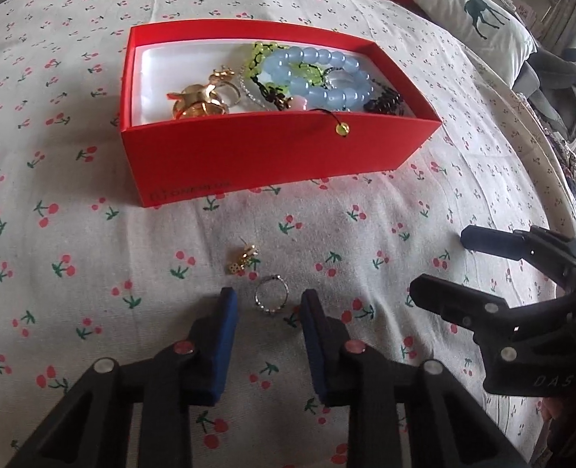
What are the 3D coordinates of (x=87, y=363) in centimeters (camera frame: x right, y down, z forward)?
(-8.3, 5.5, 7.8)

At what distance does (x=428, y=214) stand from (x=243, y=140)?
14.0cm

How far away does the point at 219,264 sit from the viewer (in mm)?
120

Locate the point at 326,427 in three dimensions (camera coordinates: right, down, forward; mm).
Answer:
(20, 91, 100)

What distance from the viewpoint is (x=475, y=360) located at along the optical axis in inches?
5.18

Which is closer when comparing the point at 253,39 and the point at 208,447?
the point at 208,447

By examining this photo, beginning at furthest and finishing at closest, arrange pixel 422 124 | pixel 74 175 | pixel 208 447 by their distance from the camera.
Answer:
pixel 422 124 → pixel 74 175 → pixel 208 447

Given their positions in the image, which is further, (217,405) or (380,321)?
(380,321)

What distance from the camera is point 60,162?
10.3cm

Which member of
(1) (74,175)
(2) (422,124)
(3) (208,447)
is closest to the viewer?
(3) (208,447)

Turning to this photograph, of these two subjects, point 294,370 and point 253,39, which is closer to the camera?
point 294,370

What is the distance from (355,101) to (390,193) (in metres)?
0.066

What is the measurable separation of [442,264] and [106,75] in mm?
273

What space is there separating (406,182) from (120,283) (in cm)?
19.2

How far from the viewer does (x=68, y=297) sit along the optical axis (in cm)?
8.4

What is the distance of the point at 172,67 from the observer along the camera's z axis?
0.381 feet

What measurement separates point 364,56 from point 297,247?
0.162 meters

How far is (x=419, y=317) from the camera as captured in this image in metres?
0.141

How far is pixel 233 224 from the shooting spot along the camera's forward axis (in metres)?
0.131

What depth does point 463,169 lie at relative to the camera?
0.729ft

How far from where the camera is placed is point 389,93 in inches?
5.65

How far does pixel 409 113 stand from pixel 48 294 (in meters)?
0.233

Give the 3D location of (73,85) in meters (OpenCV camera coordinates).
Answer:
(-0.152, -0.108, 0.122)
